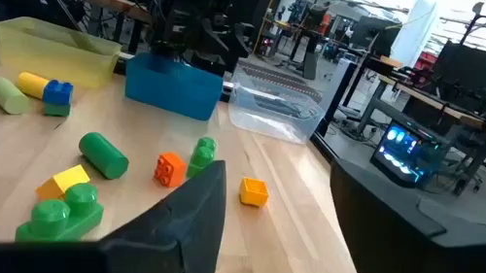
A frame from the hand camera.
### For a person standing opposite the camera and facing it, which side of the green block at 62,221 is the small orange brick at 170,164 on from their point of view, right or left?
Left

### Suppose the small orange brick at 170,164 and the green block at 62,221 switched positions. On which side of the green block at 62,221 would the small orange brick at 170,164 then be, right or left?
Left

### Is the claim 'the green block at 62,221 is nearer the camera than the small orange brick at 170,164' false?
No

